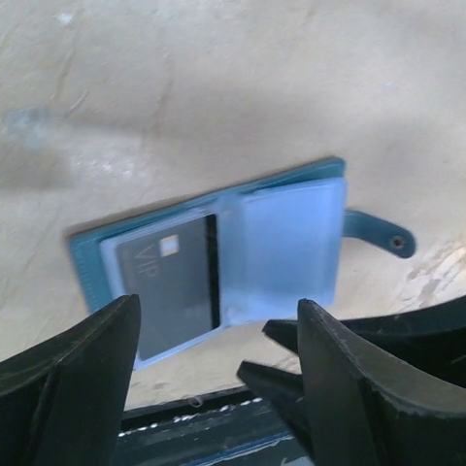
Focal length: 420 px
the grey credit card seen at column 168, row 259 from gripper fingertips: 7 cm
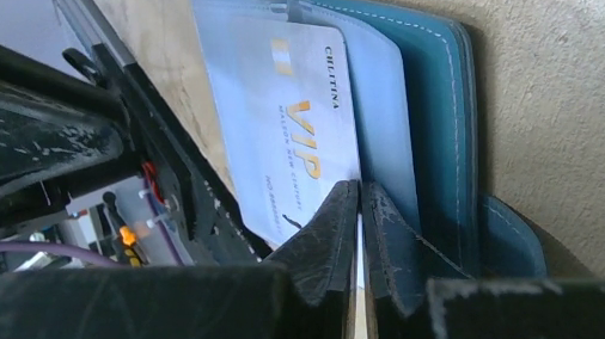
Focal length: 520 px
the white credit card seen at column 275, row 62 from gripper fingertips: 5 cm
